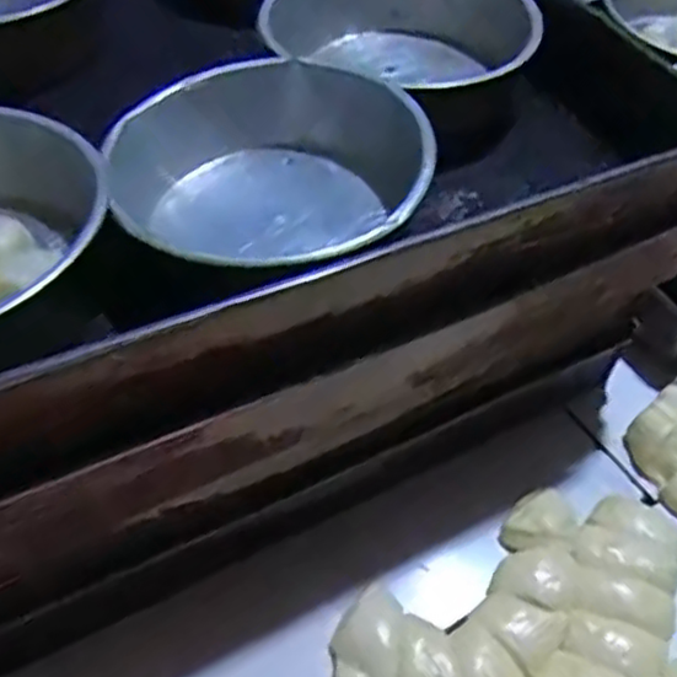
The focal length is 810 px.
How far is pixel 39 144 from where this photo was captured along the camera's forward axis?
16.49 inches

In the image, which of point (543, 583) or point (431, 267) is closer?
point (431, 267)

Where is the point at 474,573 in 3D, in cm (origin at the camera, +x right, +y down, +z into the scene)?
(7.9, 13.6, 46.9)

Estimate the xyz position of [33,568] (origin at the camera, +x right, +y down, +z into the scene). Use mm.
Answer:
(-138, 104, 370)

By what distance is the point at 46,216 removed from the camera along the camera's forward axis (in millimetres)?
437

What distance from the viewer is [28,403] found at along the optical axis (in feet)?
0.970

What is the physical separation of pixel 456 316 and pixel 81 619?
0.265 meters

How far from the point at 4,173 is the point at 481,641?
1.168ft

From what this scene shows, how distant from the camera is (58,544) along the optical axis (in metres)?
0.363

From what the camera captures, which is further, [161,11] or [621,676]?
[161,11]

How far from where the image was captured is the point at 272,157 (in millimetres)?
452

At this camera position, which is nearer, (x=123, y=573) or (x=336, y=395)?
(x=336, y=395)

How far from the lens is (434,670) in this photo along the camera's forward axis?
0.433 m

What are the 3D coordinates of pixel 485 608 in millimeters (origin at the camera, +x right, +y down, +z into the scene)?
(83, 152, 456)

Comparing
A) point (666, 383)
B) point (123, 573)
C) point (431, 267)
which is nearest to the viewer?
point (431, 267)

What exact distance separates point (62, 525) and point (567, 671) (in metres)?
0.272

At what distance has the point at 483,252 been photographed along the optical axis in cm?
36.6

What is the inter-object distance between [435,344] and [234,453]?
0.108m

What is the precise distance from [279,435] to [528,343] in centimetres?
16.0

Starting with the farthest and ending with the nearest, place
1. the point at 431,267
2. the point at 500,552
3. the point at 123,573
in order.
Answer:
the point at 500,552 > the point at 123,573 > the point at 431,267

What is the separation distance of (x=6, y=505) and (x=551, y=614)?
0.968 ft

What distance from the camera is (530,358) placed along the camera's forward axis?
477 millimetres

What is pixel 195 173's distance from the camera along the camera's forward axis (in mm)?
446
